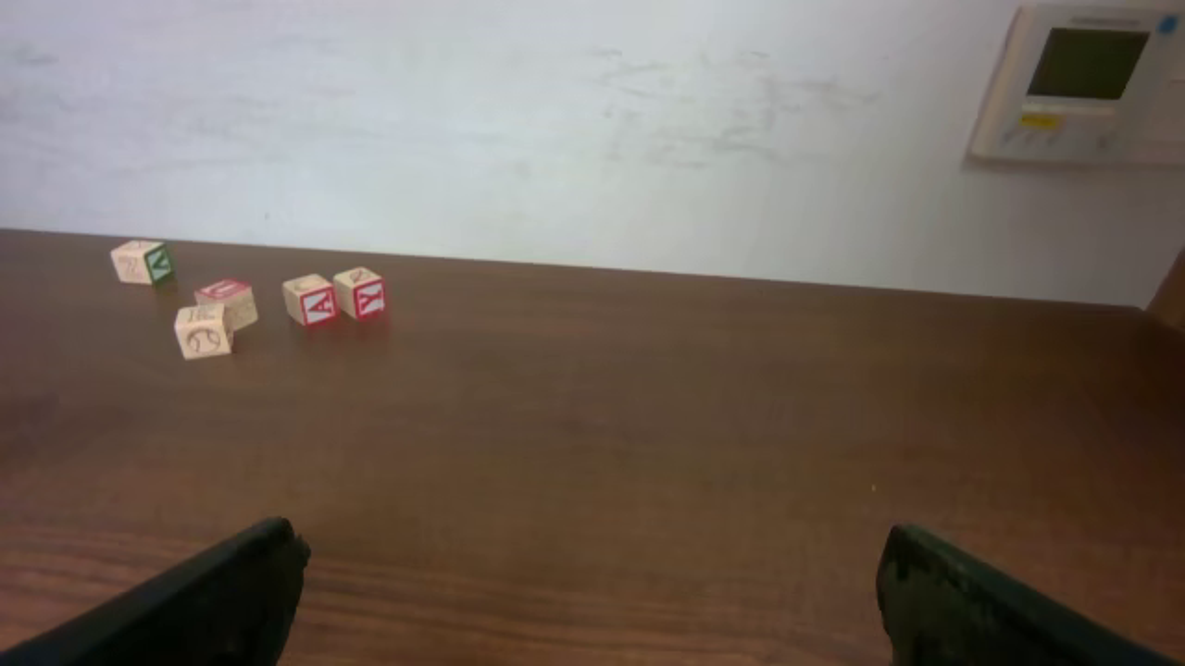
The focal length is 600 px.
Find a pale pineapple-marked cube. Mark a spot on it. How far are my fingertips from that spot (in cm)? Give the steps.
Where the fingertips would meet: pixel (586, 551), depth ≈ 9.5 cm
Pale pineapple-marked cube: pixel (204, 330), depth ≈ 43.3 cm
Ahead = object depth − fingertip depth = 43.3 − 9.5 = 33.8 cm
Right of the fingertips ≈ -27.7 cm
Down from the fingertips ≈ -3.5 cm
Total distance = √(ahead² + right² + down²) = √(33.8² + (-27.7)² + (-3.5)²) = 43.8 cm
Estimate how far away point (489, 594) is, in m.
0.28
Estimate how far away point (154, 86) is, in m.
0.56
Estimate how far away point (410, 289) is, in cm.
56.2
